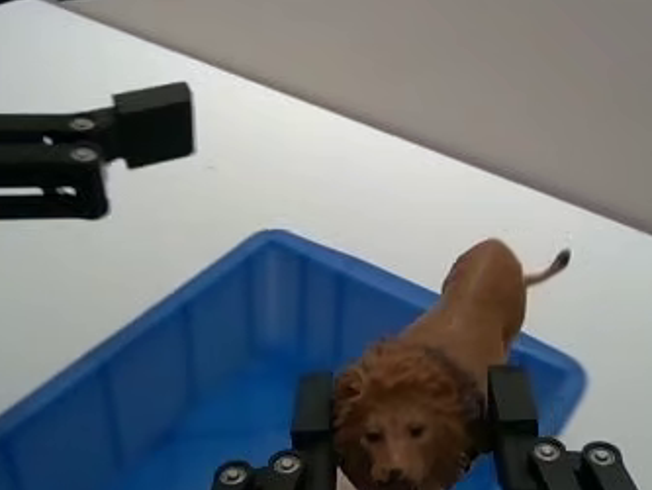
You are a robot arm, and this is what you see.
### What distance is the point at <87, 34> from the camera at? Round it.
30in

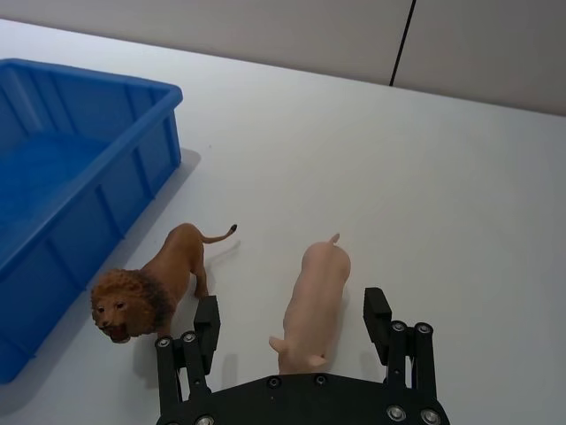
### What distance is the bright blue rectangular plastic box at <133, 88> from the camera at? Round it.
12in

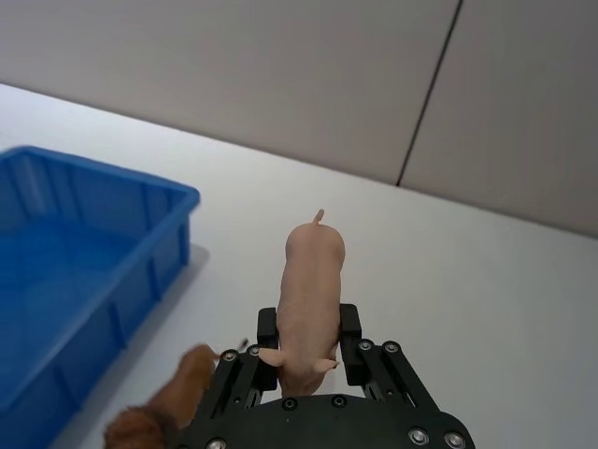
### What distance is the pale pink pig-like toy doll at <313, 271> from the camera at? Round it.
7in

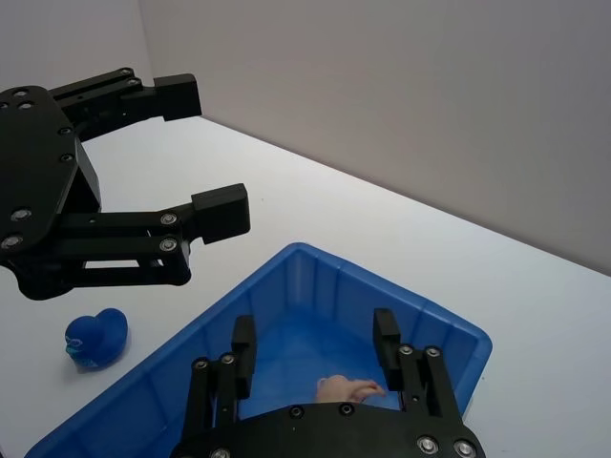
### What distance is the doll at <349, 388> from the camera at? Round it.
11in

